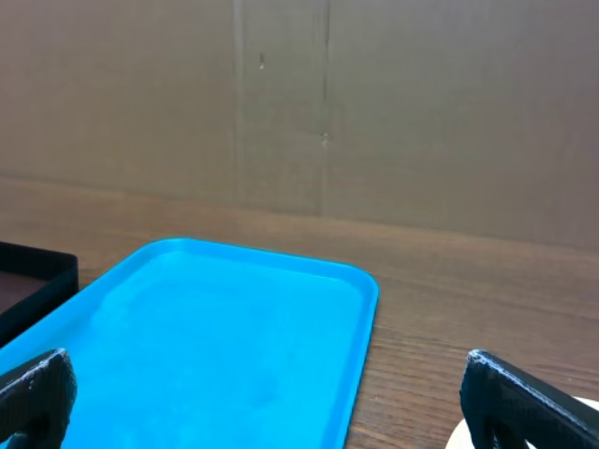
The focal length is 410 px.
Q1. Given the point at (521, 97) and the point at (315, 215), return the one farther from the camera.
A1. point at (315, 215)

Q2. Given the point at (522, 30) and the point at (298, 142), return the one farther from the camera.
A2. point at (298, 142)

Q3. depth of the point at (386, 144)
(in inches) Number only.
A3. 23.0

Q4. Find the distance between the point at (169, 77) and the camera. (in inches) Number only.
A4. 25.4

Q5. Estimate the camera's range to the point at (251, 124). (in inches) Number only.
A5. 24.9

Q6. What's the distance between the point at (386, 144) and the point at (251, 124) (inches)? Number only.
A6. 8.2

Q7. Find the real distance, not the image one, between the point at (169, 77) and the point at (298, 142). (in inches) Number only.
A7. 9.6

